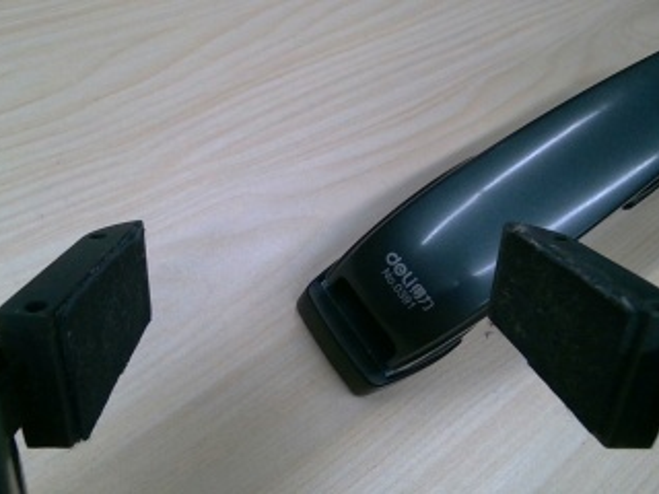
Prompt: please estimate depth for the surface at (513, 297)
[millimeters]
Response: Estimated at 97mm.

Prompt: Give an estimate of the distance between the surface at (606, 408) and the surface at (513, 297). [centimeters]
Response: 2.7cm or so.

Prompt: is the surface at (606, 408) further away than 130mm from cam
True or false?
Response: false

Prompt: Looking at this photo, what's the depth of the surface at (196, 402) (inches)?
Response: Its depth is about 6.1in.

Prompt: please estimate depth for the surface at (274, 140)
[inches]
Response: About 8.4in.

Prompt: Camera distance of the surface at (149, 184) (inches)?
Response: About 7.4in.

